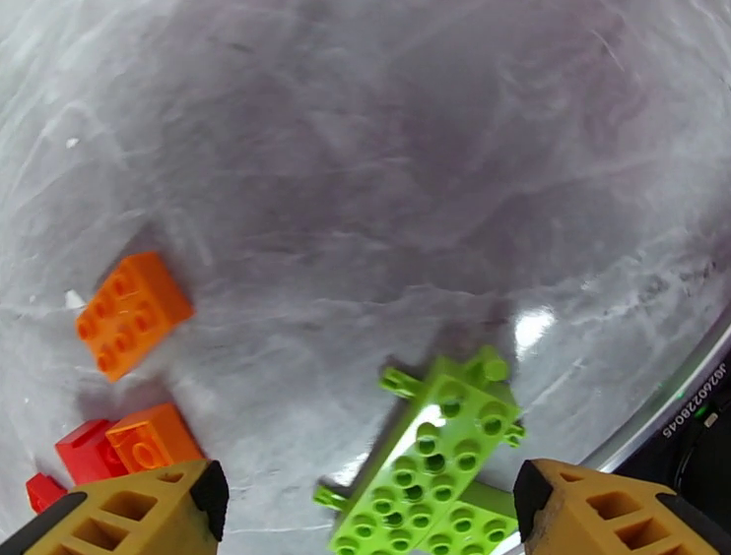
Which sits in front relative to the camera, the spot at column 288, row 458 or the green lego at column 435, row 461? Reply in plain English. The green lego at column 435, row 461 is closest.
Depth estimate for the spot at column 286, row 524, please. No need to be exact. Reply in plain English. 17 centimetres from the camera.
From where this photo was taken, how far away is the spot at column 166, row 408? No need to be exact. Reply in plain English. 16 centimetres.
